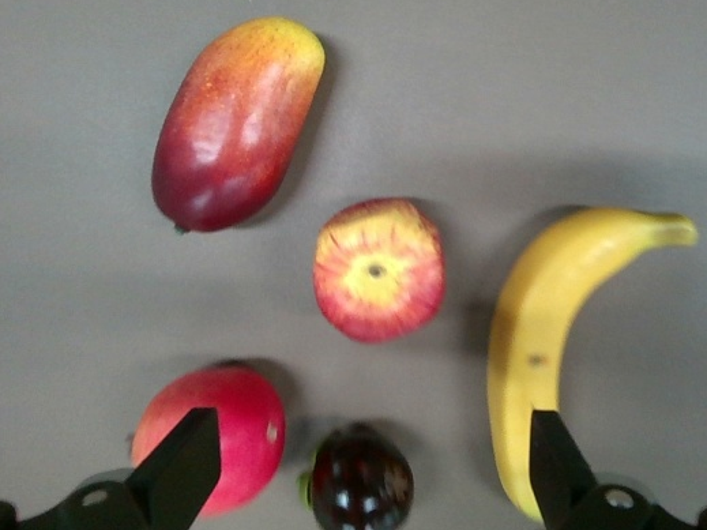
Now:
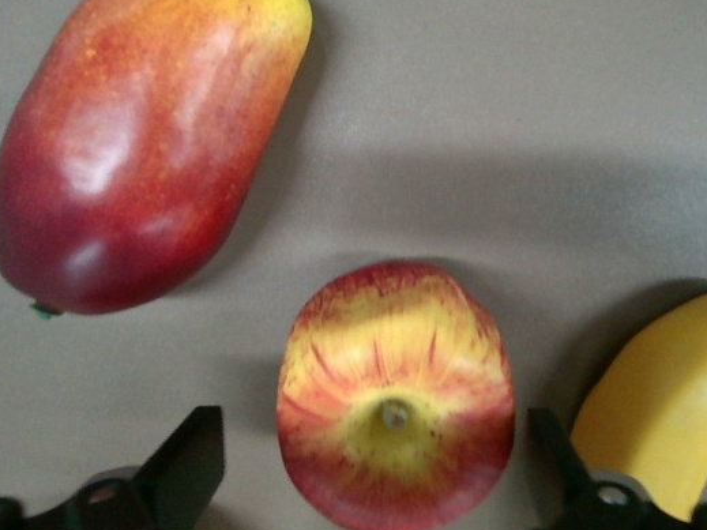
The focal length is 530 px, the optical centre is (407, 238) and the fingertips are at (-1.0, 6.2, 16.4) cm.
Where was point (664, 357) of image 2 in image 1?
[542, 249]
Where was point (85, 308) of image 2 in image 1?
[203, 227]
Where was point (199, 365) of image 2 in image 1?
[265, 267]
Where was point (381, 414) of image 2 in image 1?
[368, 269]
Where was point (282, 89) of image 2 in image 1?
[309, 98]
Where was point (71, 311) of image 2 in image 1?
[195, 229]
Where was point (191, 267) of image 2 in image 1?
[261, 202]
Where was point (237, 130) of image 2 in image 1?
[285, 122]
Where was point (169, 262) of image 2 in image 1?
[251, 197]
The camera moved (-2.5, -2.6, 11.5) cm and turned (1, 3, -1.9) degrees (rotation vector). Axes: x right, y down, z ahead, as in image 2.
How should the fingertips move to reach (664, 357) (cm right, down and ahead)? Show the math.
Same point in image 1: (542, 249)
Lens distortion: small
Without the rotation = (542, 249) rotated by (-1, -3, 1.9) degrees = (512, 262)
Parallax in x = 512 − 664 = -152 px
Pixels from centre = 512 − 407 = 105 px
Depth = (focal length × move right − pixels from centre × move ahead) ÷ parallax = (530 × (-2.5) − 105 × 11.5) ÷ (-152) = (-1325 − 1207.5) ÷ (-152) = -2532.5 ÷ (-152) = 16.7 cm
Right of the camera = (x − centre x) × depth ÷ focal length = (664 − 407) × 16.7 ÷ 530 = 8.1 cm
Down from the camera = (y − centre y) × depth ÷ focal length = (357 − 238) × 16.7 ÷ 530 = 3.7 cm
Offset = (right, down, depth) − fingertips = (8.1, 3.7, 16.7) − (-1.0, 6.2, 16.4) = (9.1, -2.5, 0.3) cm
If I closed now, would that point be between the fingertips? no
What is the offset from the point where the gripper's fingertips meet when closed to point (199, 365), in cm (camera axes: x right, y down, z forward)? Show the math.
Same point in image 1: (265, 267)
Lens distortion: small
Without the rotation = (265, 267) rotated by (-1, -3, 1.9) degrees = (234, 272)
Parallax in y = 272 − 365 = -93 px
Pixels from centre = 272 − 238 = 34 px
Depth = (focal length × move down − pixels from centre × move ahead) ÷ parallax = (530 × (-2.6) − 34 × 11.5) ÷ (-93) = (-1378 − 391) ÷ (-93) = -1769 ÷ (-93) = 19.0 cm
Right of the camera = (x − centre x) × depth ÷ focal length = (199 − 407) × 19.0 ÷ 530 = -7.5 cm
Down from the camera = (y − centre y) × depth ÷ focal length = (365 − 238) × 19.0 ÷ 530 = 4.6 cm
Offset = (right, down, depth) − fingertips = (-7.5, 4.6, 19.0) − (-1.0, 6.2, 16.4) = (-6.5, -1.6, 2.6) cm
If I closed now, would that point be between the fingertips? no
